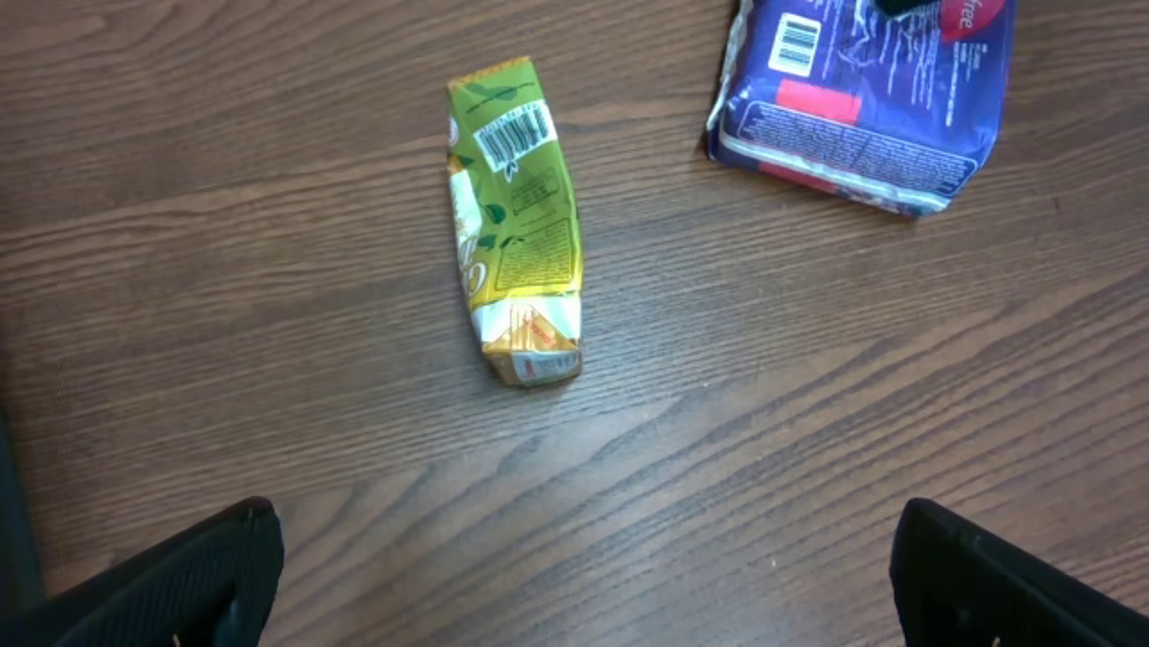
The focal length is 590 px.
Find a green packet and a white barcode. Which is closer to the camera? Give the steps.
Green packet: at (512, 194), depth ≈ 23.9 cm
White barcode: at (796, 36), depth ≈ 28.0 cm
Depths: 23.9 < 28.0
Closer: green packet
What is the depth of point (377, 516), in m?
0.253
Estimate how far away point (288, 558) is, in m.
0.091
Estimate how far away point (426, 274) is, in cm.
28.5
